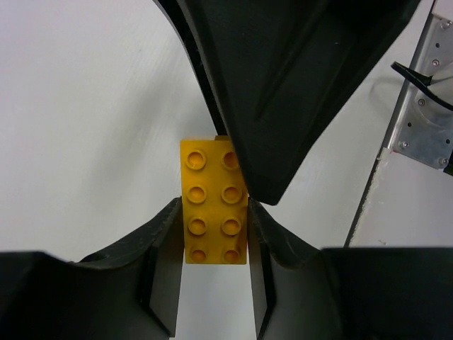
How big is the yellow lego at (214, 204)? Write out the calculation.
Real size: about 6.0 cm
Edges: (212, 139), (217, 263)
Apparent size = sqrt((217 - 212)^2 + (263 - 139)^2) = 124 px
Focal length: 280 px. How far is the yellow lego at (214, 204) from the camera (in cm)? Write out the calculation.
Depth = focal length * real size / apparent size = 280 * 6.0 / 124 = 13.5 cm
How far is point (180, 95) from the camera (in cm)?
35.4
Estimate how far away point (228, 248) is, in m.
0.130
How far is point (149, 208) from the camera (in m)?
0.346
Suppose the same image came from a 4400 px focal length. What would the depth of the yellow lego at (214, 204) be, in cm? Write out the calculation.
Depth = focal length * real size / apparent size = 4400 * 6.0 / 124 = 212.9 cm
